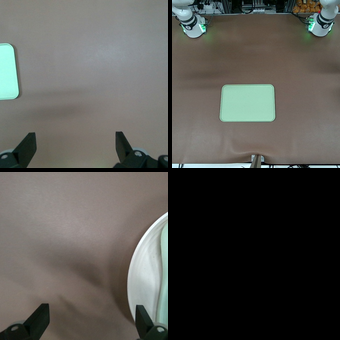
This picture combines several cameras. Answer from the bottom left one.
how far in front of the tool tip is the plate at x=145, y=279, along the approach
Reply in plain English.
Counting only the direction the gripper points, the plate at x=145, y=279 is ahead of the jaw tips by 3.4cm.
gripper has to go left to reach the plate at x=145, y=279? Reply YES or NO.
NO.
